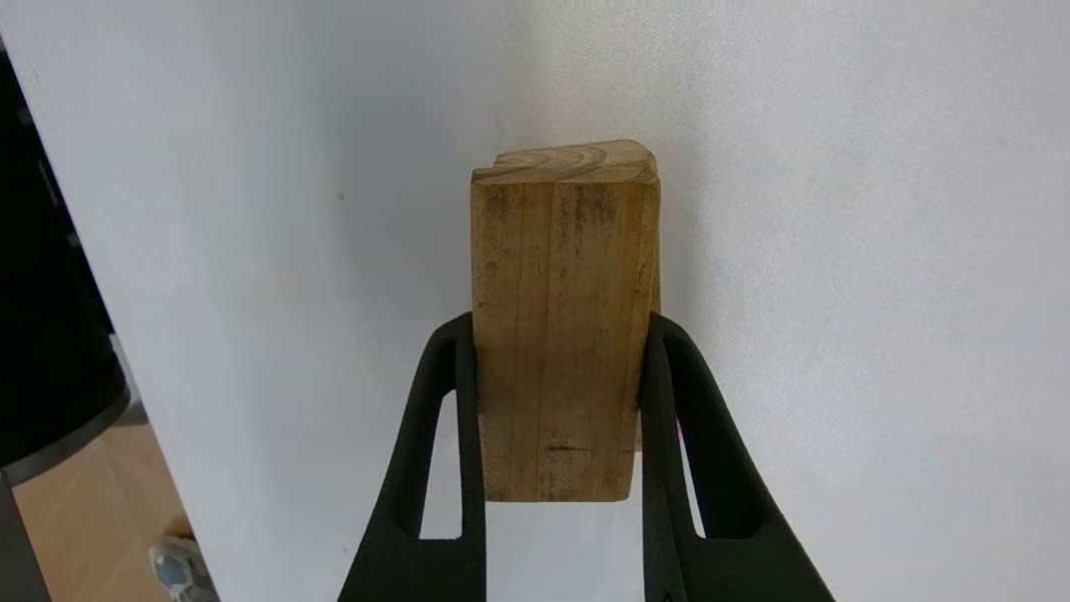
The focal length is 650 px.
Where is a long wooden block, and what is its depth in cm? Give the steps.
Location: (565, 201)
Edges: (473, 320), (647, 320)
Size in the image = 647 - 473 = 174 px
Physical size ≈ 3.1 cm
Depth = focal length * physical size / size in the image = 650 * 3.1 / 174 = 11.6 cm
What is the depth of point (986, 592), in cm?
20.8
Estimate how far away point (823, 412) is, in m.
0.180
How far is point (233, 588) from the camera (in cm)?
20.4
